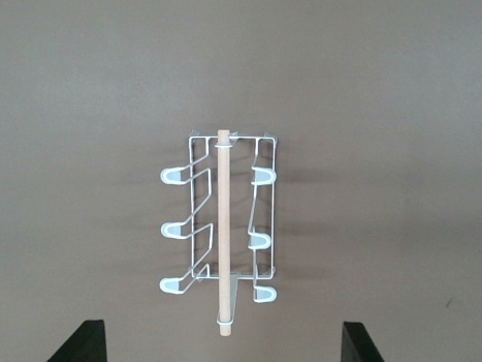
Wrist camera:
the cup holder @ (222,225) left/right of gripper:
left
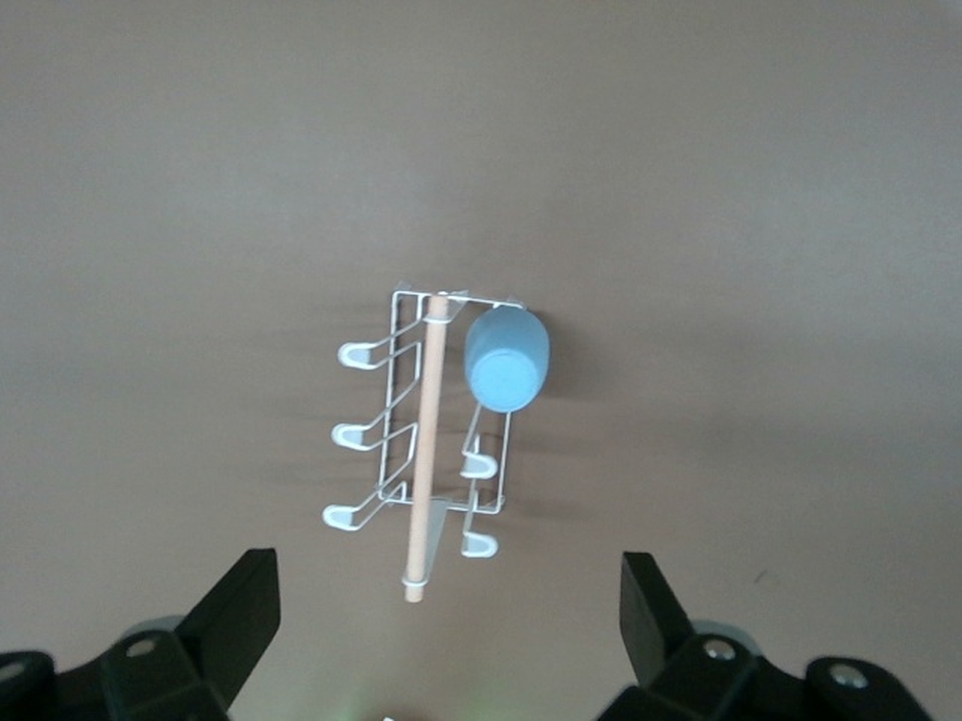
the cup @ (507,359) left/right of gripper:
right
